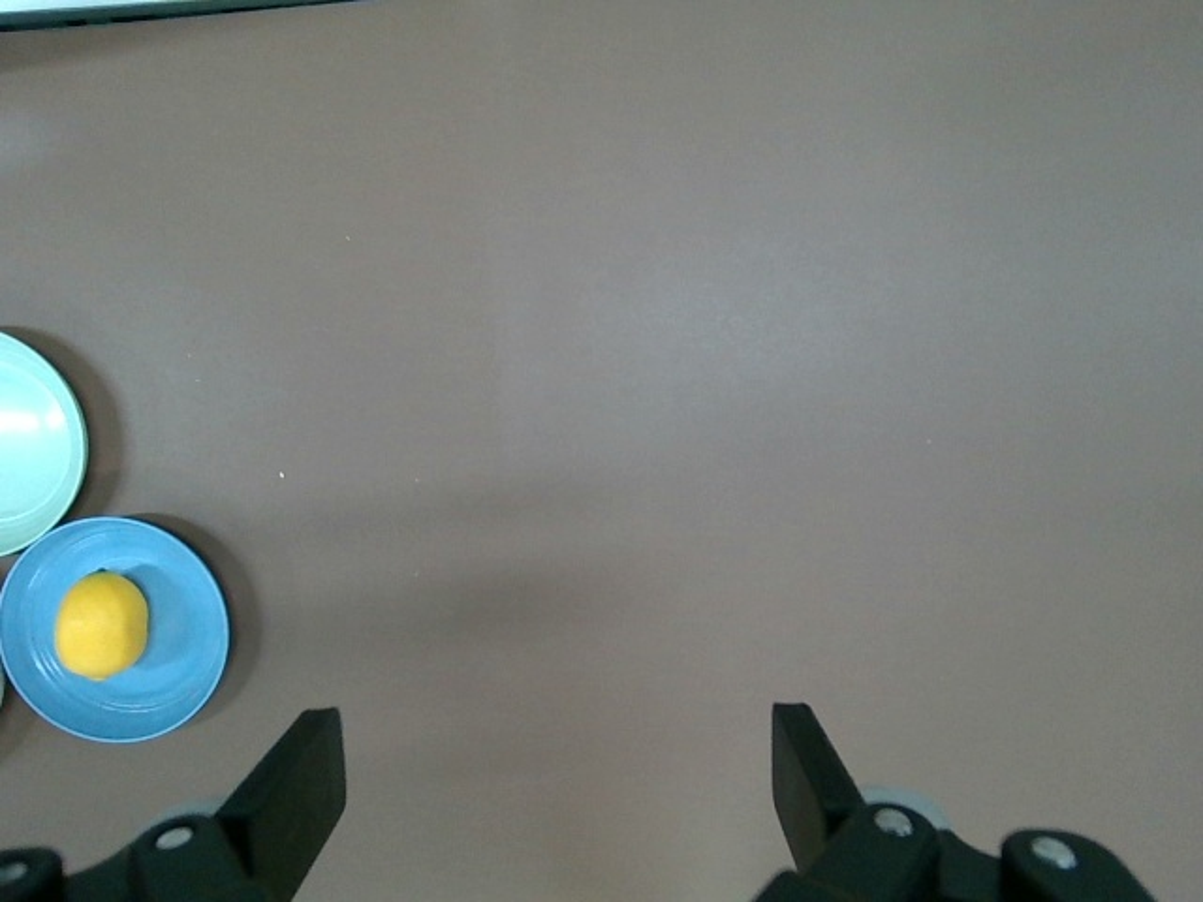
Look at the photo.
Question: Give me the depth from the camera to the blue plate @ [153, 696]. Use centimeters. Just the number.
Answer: 63

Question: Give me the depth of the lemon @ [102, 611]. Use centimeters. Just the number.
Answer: 58

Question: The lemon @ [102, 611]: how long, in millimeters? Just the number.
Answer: 87

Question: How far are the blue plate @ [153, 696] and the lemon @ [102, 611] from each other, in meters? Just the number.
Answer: 0.10

